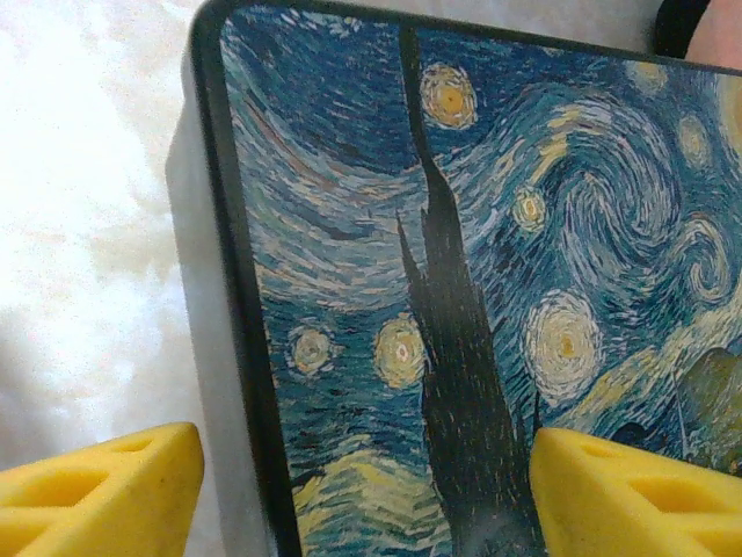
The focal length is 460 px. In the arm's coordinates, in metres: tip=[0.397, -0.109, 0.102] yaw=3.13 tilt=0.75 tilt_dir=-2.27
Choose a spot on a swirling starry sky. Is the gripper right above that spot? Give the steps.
Swirling starry sky: pixel (591, 167)
Where the gripper would land: (360, 445)
Gap right in the image: about 0.076 m
Gap up in the image: about 0.073 m
Image right, in the arm's axes = (cos(yaw), sin(yaw)) = (cos(3.13), sin(3.13)) = (-1.000, 0.012)
Image up, in the arm's axes = (-sin(yaw), cos(yaw)) = (-0.012, -1.000)
Move = gap right * image right + gap up * image up = 0.076 * (-1.000, 0.012) + 0.073 * (-0.012, -1.000) = (-0.077, -0.072) m
New position = tip + move = (0.397, -0.109) + (-0.077, -0.072) = (0.320, -0.181) m
Length of the move = sqrt((-0.077)^2 + (-0.072)^2) = 0.105 m
Lined up (within 0.02 m)? 0.105 >= 0.02, so no
